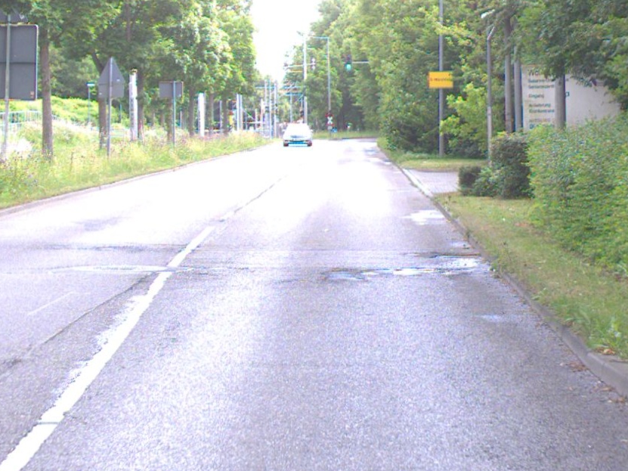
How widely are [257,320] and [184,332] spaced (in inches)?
44.1

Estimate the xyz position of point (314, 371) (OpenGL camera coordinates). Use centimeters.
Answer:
(0, -84, -1619)

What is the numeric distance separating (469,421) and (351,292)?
33.6 ft

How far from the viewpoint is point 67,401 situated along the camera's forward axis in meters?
14.3

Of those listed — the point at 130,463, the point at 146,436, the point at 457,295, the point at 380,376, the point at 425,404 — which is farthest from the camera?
the point at 457,295

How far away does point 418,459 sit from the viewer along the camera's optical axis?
472 inches

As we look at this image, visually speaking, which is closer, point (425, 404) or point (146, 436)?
point (146, 436)

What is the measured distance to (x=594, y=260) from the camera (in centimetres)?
2584

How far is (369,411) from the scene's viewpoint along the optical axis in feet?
45.9

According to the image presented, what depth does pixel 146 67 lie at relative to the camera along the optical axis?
74738 millimetres

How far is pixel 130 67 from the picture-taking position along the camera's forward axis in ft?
249

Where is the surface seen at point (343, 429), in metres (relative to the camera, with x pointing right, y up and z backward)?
(0.15, -0.98, -13.21)

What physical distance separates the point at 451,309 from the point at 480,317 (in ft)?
2.95

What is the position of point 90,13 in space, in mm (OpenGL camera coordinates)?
(-5430, 5329, -62683)

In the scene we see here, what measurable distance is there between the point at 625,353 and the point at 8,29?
133ft

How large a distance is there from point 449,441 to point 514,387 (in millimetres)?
2787

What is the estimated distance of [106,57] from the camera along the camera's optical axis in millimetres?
75095

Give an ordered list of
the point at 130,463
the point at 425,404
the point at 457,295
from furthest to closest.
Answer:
the point at 457,295
the point at 425,404
the point at 130,463

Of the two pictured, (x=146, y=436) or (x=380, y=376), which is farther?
(x=380, y=376)

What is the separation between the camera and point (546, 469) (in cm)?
1169

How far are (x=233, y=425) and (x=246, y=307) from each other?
832 centimetres

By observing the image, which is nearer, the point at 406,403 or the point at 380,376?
the point at 406,403

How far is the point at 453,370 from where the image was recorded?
1632cm
